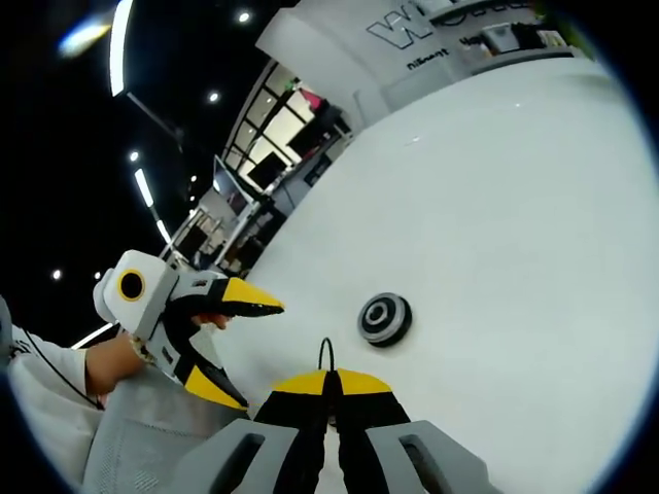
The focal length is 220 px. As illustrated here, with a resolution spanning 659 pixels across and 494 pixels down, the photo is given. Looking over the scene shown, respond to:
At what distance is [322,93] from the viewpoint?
1.80 metres

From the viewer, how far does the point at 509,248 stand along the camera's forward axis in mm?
127

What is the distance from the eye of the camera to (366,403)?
2.67 inches

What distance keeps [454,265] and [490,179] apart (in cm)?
12.0

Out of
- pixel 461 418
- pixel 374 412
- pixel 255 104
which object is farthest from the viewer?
pixel 255 104

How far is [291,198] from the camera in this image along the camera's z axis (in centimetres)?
205.0

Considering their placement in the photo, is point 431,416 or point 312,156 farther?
point 312,156

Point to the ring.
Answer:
(325, 354)

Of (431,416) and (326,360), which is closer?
(431,416)

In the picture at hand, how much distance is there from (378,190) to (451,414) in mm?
347

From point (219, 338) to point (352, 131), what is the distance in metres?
2.33

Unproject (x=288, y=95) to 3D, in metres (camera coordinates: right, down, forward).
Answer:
(-0.651, -2.519, 2.518)

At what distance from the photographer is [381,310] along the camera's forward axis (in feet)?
0.54

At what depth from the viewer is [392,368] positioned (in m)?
0.14

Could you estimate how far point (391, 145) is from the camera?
0.49 metres

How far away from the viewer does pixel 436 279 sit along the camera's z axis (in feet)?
0.55

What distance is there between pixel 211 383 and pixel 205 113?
12.305ft

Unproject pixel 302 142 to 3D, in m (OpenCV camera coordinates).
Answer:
(-0.446, -1.793, 2.884)
